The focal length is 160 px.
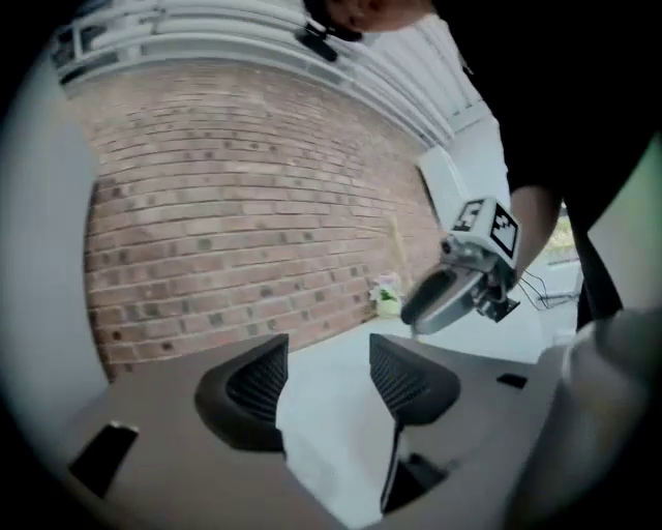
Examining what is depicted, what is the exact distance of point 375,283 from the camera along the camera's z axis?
75.0 cm

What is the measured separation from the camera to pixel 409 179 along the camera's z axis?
1231 millimetres

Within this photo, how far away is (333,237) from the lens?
670mm

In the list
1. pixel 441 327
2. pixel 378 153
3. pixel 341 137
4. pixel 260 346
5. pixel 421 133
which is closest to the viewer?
pixel 260 346

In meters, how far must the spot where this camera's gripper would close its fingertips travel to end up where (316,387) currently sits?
0.301

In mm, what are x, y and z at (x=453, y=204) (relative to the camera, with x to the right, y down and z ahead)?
(1085, -502, 1135)

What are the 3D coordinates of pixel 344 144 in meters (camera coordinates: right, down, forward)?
(0.089, -0.734, 0.851)

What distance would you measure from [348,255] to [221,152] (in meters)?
0.678

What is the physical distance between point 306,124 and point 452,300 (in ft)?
3.397

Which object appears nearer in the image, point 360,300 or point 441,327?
point 441,327

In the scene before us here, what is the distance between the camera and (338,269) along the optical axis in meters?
0.655

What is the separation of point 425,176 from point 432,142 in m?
1.315

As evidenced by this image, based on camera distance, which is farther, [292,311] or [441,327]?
[292,311]

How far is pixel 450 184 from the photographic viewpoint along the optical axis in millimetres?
1119

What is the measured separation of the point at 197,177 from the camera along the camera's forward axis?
1.346ft

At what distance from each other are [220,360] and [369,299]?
2.350 ft

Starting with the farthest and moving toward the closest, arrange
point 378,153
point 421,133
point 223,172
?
point 421,133, point 378,153, point 223,172

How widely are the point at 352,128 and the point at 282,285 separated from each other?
1.183 meters

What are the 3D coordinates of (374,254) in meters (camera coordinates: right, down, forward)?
(0.227, -0.036, 0.787)

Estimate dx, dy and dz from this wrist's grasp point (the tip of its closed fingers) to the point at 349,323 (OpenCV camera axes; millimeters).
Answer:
(70, 211, 525)

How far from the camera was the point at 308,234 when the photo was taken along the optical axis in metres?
0.609

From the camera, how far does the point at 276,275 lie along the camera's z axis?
51.7 cm

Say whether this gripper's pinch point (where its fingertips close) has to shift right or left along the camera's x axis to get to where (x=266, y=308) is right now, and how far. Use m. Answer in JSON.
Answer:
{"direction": "left", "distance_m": 0.219}

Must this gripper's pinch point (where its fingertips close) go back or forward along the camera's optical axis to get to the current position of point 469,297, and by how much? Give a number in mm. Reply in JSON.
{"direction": "forward", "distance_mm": 26}

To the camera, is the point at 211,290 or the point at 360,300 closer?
the point at 211,290

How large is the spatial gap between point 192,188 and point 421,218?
1.455 m

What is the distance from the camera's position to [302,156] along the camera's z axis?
2.169ft
